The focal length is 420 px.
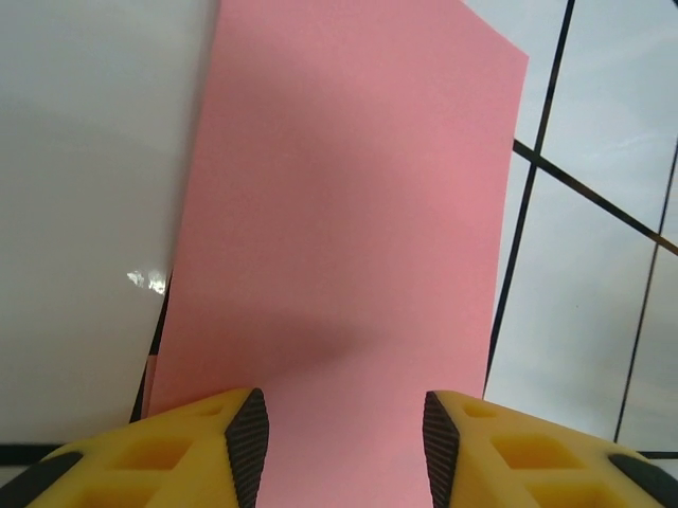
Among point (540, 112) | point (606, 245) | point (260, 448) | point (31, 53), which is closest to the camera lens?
point (31, 53)

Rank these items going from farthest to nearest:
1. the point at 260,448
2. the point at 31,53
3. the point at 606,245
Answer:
1. the point at 606,245
2. the point at 260,448
3. the point at 31,53

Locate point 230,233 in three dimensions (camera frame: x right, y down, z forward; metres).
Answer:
(-0.023, -0.005, 0.089)

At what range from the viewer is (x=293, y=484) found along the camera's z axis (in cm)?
10.1

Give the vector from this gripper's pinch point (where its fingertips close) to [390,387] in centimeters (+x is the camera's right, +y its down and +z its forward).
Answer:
(1.3, 0.2, 2.1)

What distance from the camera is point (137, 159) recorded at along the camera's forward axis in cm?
7.8

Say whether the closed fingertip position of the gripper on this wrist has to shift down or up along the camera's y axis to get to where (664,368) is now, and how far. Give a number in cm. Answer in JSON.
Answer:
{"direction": "down", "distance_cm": 2.2}

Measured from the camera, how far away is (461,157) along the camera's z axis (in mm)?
122

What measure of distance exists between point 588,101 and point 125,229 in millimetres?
161

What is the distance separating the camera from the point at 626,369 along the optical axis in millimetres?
185

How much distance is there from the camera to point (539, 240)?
0.144 metres

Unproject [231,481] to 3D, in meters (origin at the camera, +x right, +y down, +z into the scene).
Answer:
(-0.019, 0.039, 0.073)

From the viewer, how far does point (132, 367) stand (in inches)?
3.18

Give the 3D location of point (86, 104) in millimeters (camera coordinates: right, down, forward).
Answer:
(-44, -27, 73)

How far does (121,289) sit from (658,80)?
0.221 m

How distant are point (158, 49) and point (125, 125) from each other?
1.6cm

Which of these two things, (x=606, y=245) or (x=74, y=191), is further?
(x=606, y=245)

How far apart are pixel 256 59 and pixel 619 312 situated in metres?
0.177

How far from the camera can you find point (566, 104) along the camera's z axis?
14.6 cm

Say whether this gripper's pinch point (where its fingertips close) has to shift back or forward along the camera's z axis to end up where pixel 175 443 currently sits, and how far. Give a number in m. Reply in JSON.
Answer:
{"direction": "back", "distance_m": 0.023}

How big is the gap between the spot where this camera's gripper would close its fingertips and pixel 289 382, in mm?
14

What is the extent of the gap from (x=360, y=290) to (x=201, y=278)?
0.040 metres

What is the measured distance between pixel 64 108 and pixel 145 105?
0.013 meters

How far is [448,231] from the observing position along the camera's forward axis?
121 millimetres

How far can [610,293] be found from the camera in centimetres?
17.2

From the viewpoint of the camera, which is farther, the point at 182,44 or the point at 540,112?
the point at 540,112

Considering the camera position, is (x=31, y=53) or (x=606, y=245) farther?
(x=606, y=245)
